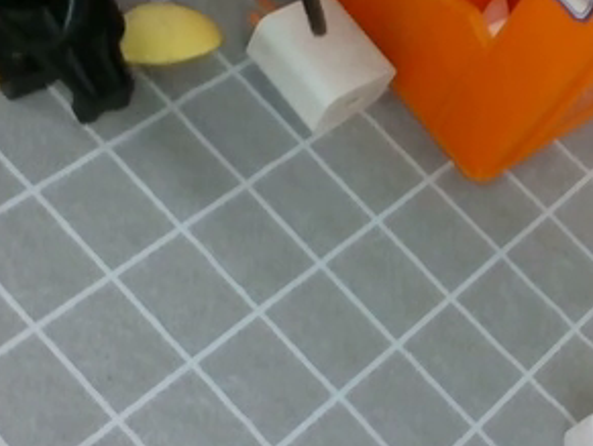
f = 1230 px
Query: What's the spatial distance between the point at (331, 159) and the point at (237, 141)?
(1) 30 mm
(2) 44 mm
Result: (2)
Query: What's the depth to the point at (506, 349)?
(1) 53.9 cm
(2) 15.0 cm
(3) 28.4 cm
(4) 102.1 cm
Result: (1)
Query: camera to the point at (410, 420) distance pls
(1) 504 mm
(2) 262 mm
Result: (1)
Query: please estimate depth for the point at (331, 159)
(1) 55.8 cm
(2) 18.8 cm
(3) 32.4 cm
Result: (1)
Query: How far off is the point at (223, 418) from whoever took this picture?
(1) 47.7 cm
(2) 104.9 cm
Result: (1)
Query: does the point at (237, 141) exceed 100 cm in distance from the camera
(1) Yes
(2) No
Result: (2)
